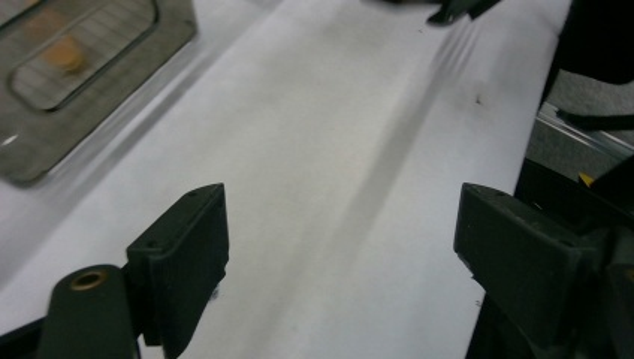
How far off is the point at x=577, y=138 from whoever took this picture? Tell me briefly.
About 106.9 centimeters from the camera.
Tell me the distance between the camera and the point at x=248, y=45. Tell me briefly.
23.5 centimeters.
From this vantage point, how far off is the point at x=546, y=30? Tell me briefly.
Looks like 29.5 centimeters.
